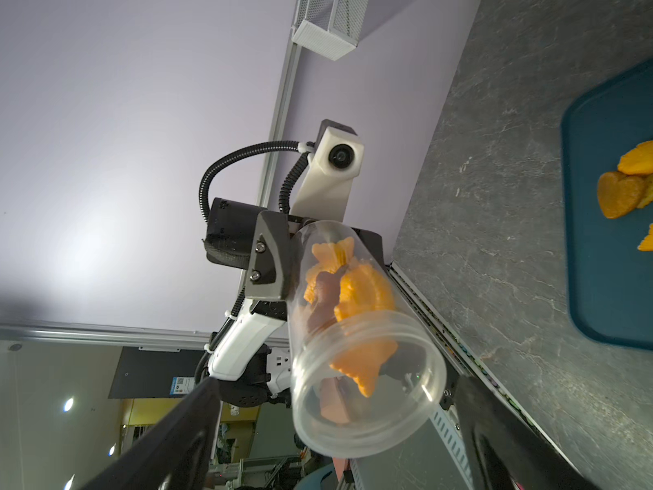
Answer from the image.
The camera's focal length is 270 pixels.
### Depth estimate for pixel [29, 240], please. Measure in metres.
Roughly 0.612 metres

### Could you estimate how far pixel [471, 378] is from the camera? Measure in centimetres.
Roughly 8.6 centimetres

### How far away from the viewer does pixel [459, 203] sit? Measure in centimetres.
Roughly 56.1 centimetres

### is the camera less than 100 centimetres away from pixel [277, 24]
Yes

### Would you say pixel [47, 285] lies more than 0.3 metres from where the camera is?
Yes

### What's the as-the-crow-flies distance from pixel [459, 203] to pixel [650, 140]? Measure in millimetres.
Roughly 293 millimetres

